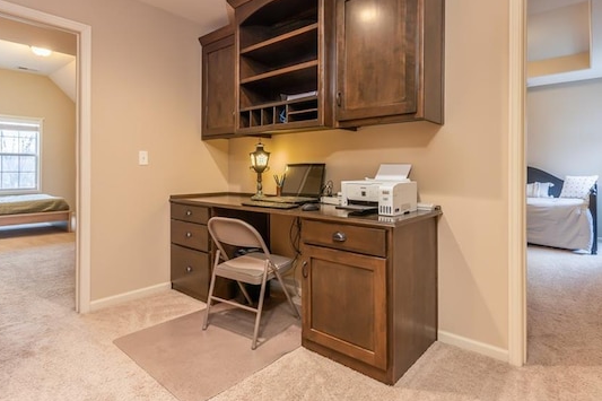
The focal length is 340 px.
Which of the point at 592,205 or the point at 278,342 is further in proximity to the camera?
the point at 592,205

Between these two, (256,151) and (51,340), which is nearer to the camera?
(51,340)

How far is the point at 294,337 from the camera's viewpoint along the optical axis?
2.19 m

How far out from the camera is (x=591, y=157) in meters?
5.28

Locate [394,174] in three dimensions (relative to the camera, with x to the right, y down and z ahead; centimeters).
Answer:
(60, -17, 216)

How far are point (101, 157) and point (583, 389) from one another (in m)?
3.27

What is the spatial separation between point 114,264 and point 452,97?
8.94ft

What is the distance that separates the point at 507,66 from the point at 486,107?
23cm

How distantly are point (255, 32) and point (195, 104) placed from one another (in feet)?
3.10

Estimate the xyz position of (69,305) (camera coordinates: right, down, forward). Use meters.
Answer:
(-1.80, 0.81, 2.72)

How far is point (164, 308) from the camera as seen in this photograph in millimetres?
2656

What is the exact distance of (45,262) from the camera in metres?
4.06

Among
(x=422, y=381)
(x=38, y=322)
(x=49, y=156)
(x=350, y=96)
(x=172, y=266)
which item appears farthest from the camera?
(x=49, y=156)

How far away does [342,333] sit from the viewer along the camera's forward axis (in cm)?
184

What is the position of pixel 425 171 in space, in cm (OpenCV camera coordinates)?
(78, -19, 214)

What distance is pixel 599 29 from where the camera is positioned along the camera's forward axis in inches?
137

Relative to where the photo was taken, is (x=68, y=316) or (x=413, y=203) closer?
(x=413, y=203)

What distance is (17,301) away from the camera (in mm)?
2840

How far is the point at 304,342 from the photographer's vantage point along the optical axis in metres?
2.04

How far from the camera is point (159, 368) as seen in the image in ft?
6.02

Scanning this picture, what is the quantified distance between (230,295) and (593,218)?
467 centimetres

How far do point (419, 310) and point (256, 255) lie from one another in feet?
3.67

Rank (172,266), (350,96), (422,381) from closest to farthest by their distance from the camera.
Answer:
1. (422,381)
2. (350,96)
3. (172,266)
